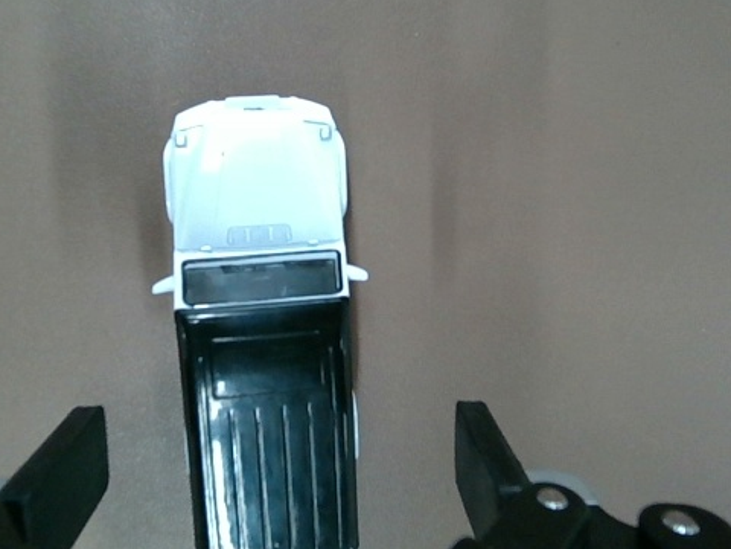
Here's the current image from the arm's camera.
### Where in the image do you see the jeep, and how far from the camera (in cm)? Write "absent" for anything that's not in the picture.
259,203, 16.1 cm

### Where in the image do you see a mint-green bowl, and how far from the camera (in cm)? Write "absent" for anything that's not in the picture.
absent

